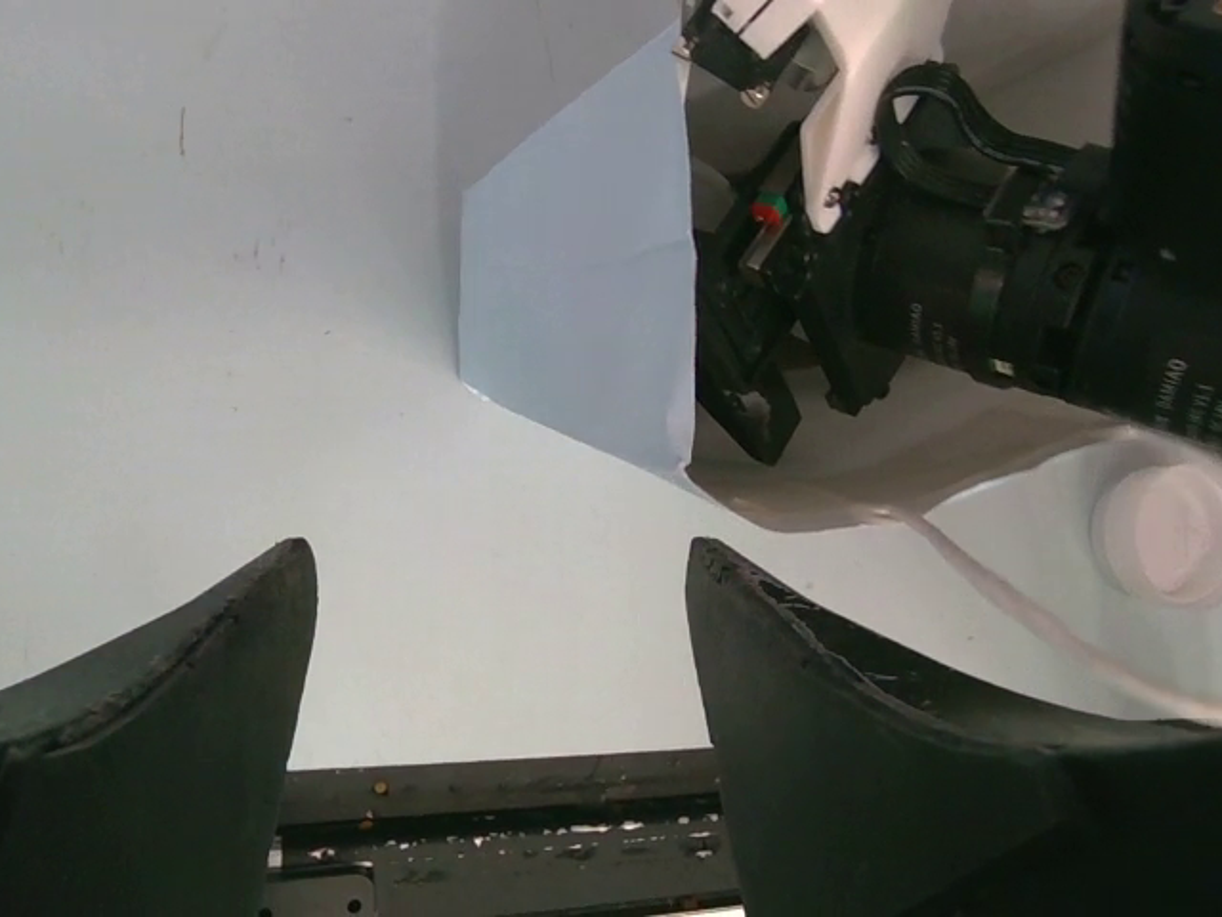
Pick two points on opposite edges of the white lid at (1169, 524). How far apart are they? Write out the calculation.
Real size ≈ 8.7 cm
Edge pixels: (1169, 467), (1169, 602)
Size in the image = 602 − 467 = 135 px
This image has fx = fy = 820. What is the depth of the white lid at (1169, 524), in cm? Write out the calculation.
Depth = focal length × real size / size in the image = 820 × 8.7 / 135 = 52.8 cm
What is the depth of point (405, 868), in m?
0.398
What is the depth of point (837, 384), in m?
0.253
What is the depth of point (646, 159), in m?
0.203
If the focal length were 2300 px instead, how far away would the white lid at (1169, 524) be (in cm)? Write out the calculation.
Depth = focal length × real size / size in the image = 2300 × 8.7 / 135 = 148.2 cm
